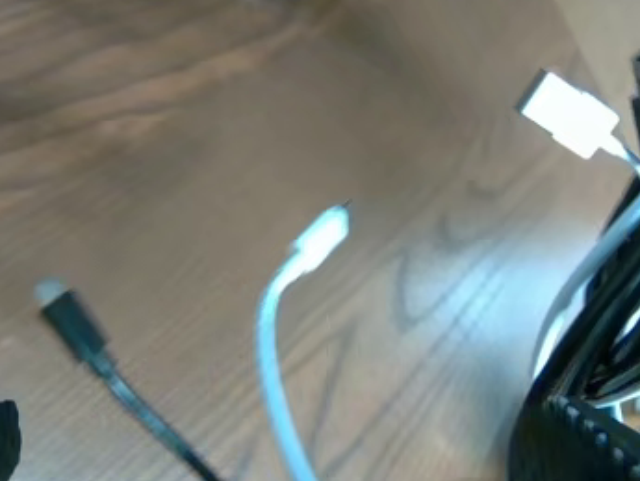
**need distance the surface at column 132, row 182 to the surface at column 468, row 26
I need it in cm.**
45.1 centimeters

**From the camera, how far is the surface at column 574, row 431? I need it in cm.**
9.0 centimeters

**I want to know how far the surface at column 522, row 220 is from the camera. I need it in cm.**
62.0 centimeters

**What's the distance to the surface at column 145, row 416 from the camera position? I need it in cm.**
30.4 centimeters

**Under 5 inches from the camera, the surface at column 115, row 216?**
nope

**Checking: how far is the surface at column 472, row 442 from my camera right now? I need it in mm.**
483 millimeters

